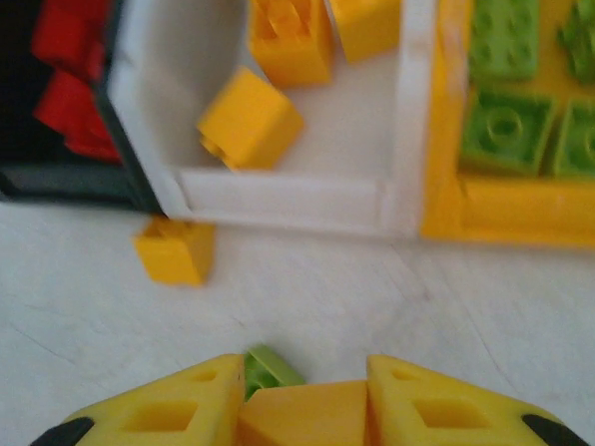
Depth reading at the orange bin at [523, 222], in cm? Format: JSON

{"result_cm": 14.4}

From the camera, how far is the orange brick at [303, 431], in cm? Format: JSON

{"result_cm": 7.4}

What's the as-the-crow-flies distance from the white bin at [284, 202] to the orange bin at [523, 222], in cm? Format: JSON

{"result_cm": 9.4}

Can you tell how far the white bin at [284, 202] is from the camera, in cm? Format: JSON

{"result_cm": 17.1}

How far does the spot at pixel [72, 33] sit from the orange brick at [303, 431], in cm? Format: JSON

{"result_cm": 25.3}

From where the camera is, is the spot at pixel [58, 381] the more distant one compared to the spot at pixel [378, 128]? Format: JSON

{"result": true}

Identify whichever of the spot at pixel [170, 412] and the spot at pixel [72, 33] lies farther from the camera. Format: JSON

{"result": "spot at pixel [72, 33]"}

